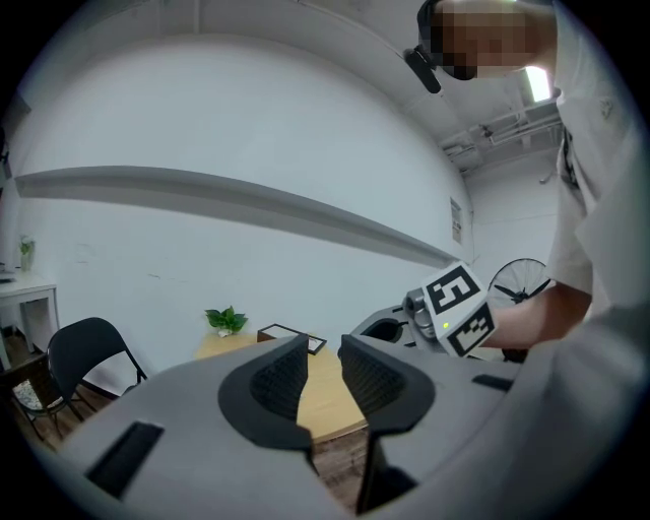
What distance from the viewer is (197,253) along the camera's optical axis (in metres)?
0.651

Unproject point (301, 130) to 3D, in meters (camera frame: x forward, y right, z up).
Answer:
(0.740, -0.146, 0.766)

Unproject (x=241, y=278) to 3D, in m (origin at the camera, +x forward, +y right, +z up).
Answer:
(0.750, -0.450, -0.100)

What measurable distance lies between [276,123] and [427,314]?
106.2cm

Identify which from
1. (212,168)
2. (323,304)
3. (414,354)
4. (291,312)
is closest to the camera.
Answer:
(414,354)

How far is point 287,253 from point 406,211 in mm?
989

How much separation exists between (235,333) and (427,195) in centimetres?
195.5

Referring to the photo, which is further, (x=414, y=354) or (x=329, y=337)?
(x=329, y=337)

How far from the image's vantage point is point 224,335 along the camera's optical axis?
65.3 centimetres

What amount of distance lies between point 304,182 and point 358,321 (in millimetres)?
993

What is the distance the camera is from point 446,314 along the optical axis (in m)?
0.124

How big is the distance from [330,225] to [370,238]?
348mm

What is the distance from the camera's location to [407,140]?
4.140 feet

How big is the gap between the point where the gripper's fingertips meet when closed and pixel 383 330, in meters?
0.138

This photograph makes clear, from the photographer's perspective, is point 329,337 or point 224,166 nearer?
point 224,166

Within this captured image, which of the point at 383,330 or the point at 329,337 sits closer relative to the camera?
the point at 383,330

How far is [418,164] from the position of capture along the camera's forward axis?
1.313m

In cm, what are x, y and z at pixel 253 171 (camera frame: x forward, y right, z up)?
(62.8, -34.4, 42.3)

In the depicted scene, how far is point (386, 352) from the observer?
80 mm

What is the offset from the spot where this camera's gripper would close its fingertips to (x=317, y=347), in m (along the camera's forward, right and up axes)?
(0.600, -0.051, -0.391)

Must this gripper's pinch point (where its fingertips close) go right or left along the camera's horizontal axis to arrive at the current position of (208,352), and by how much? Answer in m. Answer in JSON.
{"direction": "left", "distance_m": 0.502}

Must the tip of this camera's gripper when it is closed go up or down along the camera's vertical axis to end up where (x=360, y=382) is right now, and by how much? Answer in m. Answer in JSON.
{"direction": "down", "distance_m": 0.030}

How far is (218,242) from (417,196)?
1596 millimetres

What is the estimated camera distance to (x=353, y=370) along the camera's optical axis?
95 millimetres

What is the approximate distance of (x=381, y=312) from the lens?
224 millimetres

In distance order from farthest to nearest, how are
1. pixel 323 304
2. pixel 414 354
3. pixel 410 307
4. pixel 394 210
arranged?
1. pixel 394 210
2. pixel 323 304
3. pixel 410 307
4. pixel 414 354

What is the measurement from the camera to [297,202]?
814mm
